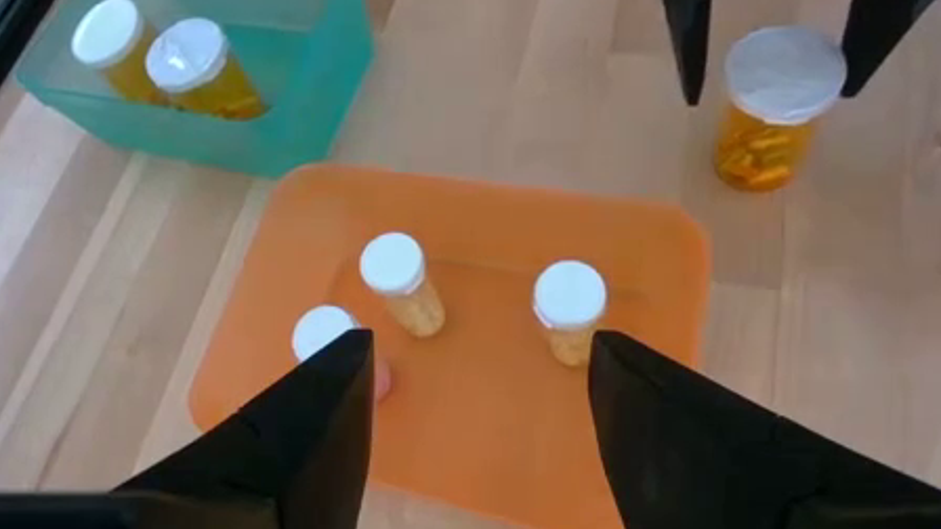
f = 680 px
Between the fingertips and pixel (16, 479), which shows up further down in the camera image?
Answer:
In the camera image, pixel (16, 479) appears further down.
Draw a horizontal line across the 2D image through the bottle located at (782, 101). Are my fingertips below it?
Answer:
Yes.
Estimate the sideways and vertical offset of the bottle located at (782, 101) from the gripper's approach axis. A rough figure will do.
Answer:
You'd move 14 cm right and 2 cm up.
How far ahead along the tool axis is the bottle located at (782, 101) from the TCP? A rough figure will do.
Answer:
Around 18 cm forward.
